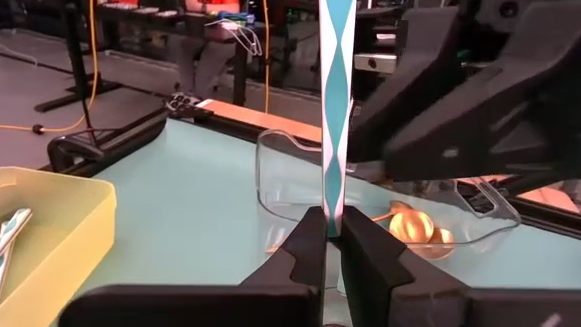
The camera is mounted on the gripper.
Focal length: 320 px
Would you say the point at (343, 123) or the point at (77, 27) is farther from the camera?
Options: the point at (77, 27) | the point at (343, 123)
Answer: the point at (77, 27)
What depth would a depth sensor at the camera report for the point at (463, 142)?
Options: 94 mm | 353 mm | 182 mm | 49 mm
Answer: 94 mm
How far does the point at (531, 78) lie from the point of view of this shot?
Options: 91 mm | 56 mm | 34 mm | 21 mm
Answer: 91 mm
Depth of the point at (390, 48) from the viewer?
Options: 405 mm | 85 mm | 185 mm | 887 mm
Answer: 185 mm
